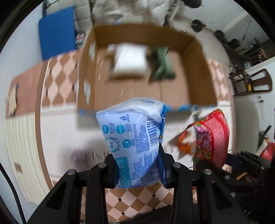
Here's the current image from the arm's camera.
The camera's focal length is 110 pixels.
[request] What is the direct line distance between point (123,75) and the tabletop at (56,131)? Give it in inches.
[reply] About 10.5 in
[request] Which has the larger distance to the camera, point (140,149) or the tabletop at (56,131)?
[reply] The tabletop at (56,131)
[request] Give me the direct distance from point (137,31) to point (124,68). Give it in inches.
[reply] About 5.6 in
